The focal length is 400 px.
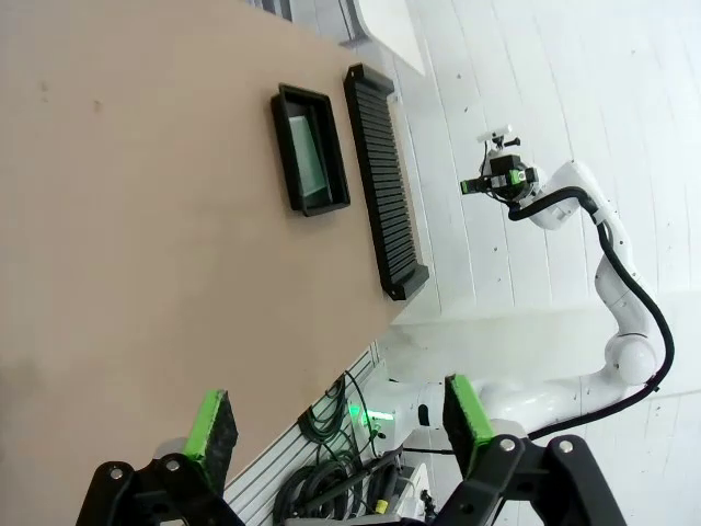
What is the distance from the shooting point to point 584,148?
1.552 meters

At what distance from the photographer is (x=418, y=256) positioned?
3.305ft

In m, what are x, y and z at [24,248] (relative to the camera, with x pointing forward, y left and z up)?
(0.223, 0.241, 0.015)

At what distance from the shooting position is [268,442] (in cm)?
44.6

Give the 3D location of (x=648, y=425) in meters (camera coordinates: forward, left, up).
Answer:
(1.605, -1.640, -0.861)

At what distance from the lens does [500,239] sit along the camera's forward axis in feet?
5.917

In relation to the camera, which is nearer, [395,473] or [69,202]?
[69,202]

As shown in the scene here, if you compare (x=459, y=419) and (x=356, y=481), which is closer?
(x=459, y=419)

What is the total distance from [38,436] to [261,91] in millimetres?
475

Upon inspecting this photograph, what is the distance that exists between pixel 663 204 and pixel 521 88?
875 millimetres

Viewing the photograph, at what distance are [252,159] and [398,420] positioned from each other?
0.698 metres

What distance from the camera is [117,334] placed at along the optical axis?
0.294 meters

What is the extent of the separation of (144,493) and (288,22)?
66.8 centimetres

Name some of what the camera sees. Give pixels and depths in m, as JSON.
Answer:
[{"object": "long ribbed black rack", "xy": [387, 182], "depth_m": 0.804}]

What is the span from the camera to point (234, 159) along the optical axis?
1.456ft

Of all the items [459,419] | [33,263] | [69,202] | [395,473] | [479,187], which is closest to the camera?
[459,419]

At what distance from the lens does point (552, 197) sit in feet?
2.318

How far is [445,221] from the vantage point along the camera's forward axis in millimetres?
1908
